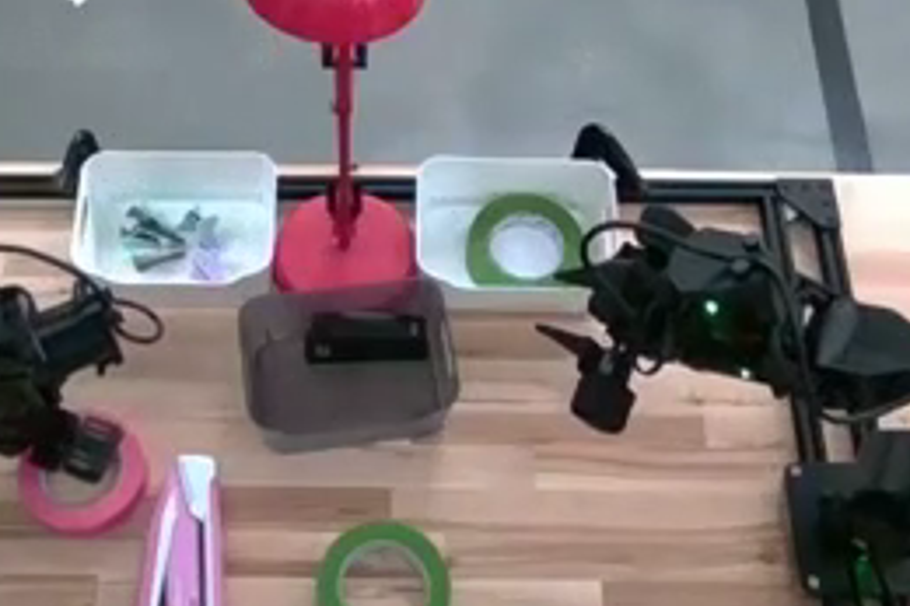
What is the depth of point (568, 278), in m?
0.970
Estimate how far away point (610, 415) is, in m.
0.903
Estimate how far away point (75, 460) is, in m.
0.973
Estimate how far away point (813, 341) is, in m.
0.804
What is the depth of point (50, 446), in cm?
99.2
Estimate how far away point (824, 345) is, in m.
0.797
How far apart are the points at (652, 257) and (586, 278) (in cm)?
5.9
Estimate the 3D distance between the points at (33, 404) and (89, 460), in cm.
7.0
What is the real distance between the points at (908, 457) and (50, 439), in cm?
72.4
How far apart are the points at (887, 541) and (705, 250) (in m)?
0.328
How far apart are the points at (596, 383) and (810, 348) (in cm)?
16.3
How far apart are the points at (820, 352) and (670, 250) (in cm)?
16.5
